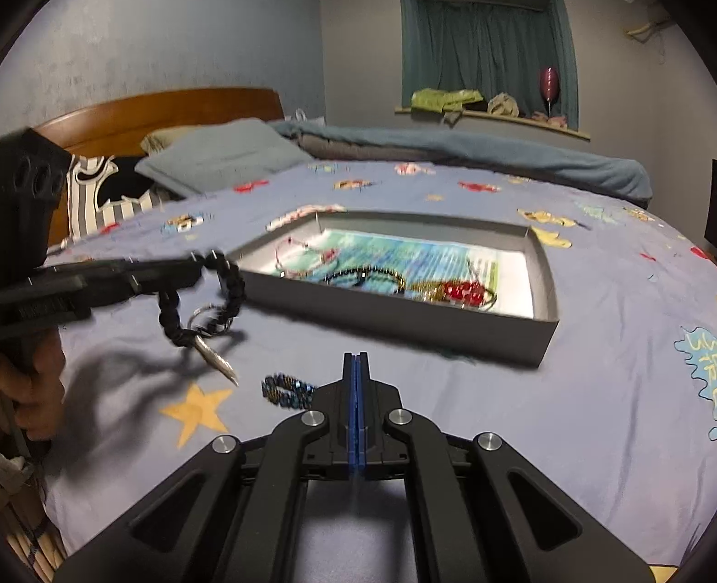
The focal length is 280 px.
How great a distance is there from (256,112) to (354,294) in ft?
5.775

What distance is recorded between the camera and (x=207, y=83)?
3.560 ft

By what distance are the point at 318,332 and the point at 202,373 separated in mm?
90

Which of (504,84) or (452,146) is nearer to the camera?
(452,146)

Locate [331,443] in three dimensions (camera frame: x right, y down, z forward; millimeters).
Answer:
(-7, 42, 70)

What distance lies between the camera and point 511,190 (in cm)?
65.0

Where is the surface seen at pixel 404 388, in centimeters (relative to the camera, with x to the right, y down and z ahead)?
(2.6, 5.4, 15.1)

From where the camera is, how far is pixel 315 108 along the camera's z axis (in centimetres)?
201.8

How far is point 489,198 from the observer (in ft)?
1.873

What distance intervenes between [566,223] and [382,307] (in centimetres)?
46.3

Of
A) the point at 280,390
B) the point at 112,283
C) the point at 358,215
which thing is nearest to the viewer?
the point at 112,283

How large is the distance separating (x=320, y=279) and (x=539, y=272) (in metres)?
0.208

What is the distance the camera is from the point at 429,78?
1.955 metres

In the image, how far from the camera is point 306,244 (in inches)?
14.40

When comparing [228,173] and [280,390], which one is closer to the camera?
[280,390]

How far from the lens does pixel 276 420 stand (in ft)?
0.445

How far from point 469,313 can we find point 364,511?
117 millimetres

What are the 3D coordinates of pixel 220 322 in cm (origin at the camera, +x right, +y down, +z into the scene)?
(-9.5, 2.1, 17.8)

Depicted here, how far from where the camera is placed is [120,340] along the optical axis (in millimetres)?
194

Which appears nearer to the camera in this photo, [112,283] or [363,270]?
[112,283]

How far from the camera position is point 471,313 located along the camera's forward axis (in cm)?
15.3

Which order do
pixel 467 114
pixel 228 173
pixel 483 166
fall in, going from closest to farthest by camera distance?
pixel 228 173
pixel 483 166
pixel 467 114

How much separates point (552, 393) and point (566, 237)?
1.097 ft
